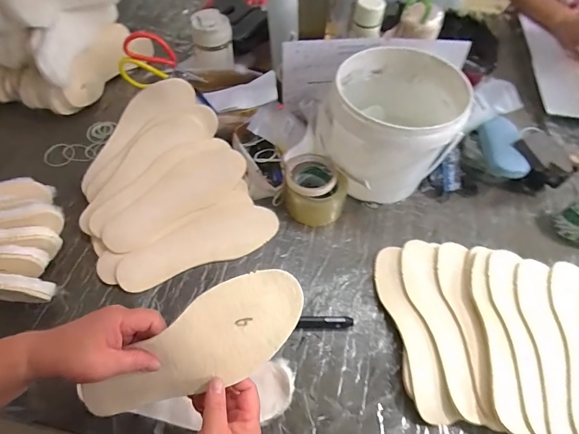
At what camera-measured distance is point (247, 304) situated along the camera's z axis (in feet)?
1.238

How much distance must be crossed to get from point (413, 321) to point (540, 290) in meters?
0.190

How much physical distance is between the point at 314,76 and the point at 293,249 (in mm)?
326

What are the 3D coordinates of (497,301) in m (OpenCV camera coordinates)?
(0.305, 0.123, 0.543)

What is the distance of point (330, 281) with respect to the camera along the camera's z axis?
0.594 metres

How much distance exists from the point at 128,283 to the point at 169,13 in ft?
2.694

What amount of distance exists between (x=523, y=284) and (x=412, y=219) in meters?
0.200

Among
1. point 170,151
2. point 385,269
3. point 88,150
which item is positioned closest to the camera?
point 385,269

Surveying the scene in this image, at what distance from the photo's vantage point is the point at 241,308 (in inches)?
14.79

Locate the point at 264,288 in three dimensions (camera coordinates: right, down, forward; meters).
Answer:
(-0.027, 0.075, 0.382)

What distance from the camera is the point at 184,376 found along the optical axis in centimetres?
37.5

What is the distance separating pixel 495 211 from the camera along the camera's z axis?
2.229ft

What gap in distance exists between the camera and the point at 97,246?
23.20 inches

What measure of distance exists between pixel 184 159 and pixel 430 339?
50.2 centimetres

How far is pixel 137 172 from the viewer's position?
64.3cm

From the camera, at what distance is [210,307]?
0.370 m

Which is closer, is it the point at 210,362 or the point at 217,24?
the point at 210,362

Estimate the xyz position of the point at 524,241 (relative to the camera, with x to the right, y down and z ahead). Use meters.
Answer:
(0.411, 0.042, 0.652)

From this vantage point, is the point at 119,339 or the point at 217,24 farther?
the point at 217,24

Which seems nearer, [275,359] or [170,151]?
[275,359]

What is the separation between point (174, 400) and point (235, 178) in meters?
0.370

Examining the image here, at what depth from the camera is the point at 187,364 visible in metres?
0.373

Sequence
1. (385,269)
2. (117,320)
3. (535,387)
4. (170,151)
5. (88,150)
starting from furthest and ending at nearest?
(88,150)
(170,151)
(385,269)
(535,387)
(117,320)
